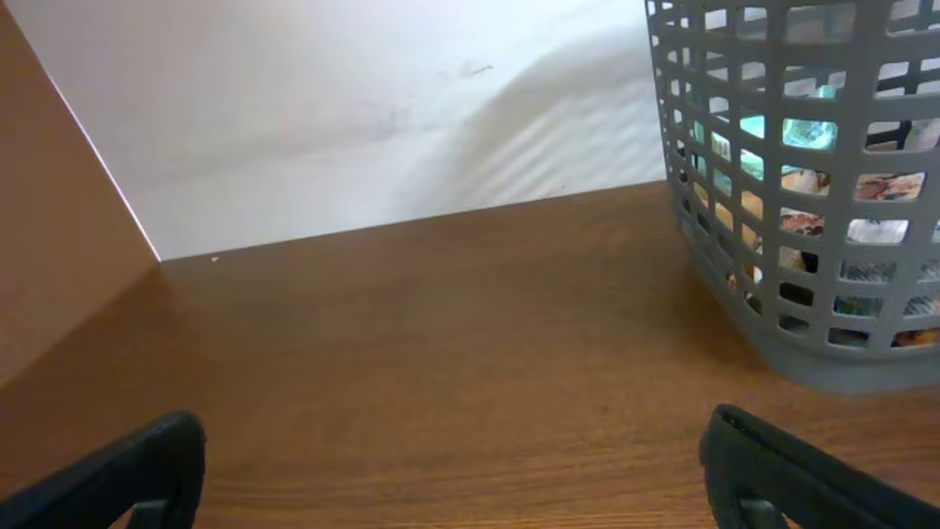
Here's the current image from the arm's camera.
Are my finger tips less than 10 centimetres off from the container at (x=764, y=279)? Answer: No.
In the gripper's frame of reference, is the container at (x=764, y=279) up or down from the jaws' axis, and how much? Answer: Down 5.8 centimetres.
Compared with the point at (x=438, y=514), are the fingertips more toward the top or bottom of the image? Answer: Top.
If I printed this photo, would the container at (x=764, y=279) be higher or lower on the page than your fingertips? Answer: Higher.
